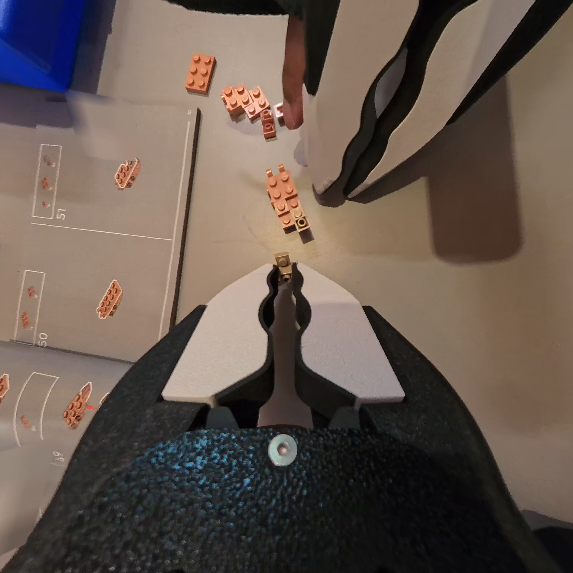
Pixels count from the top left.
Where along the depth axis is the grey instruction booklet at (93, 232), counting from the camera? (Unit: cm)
around 17.5 centimeters
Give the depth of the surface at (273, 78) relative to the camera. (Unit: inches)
around 6.4 inches
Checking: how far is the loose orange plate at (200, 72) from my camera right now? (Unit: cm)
around 16.5 centimeters
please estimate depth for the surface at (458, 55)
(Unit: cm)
around 9.0 centimeters
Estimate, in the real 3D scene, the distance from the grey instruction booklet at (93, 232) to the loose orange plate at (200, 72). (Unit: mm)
around 135 millimeters
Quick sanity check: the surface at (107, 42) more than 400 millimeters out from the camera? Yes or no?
no
